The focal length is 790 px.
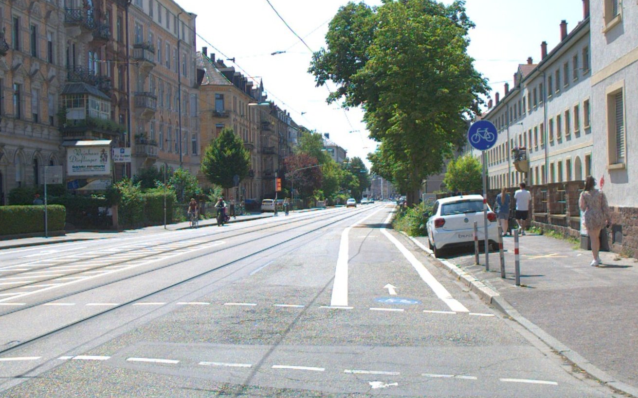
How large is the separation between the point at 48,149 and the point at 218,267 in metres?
33.1

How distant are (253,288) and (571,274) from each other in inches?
219

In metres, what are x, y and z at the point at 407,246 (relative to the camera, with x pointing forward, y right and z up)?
(24.22, 2.70, -1.39)

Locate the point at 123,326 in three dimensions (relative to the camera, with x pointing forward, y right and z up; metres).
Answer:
(9.78, -2.45, -1.53)

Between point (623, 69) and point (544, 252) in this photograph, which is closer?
point (623, 69)

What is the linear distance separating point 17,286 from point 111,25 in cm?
4720

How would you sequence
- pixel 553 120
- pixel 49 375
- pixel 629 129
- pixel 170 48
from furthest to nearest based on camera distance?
pixel 170 48 > pixel 553 120 > pixel 629 129 > pixel 49 375

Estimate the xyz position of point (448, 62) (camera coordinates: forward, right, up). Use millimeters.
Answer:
(37571, 6157, 6184)

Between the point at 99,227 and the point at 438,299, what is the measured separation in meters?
32.9

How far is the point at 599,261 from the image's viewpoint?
15.6 m

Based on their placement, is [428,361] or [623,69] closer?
[428,361]

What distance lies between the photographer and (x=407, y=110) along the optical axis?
37.5 meters

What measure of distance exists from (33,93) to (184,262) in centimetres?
3064

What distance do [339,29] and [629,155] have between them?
3027cm

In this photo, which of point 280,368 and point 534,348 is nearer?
point 280,368

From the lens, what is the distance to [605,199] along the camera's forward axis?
1530cm

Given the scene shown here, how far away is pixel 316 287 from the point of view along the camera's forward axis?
1370 cm

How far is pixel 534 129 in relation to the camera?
6343 cm

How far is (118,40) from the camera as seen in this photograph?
61152mm

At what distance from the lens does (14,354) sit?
7.99 metres

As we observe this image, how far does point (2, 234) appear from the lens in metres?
31.1

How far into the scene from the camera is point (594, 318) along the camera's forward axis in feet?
32.8

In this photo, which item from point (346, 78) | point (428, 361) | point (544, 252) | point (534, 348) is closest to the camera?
point (428, 361)
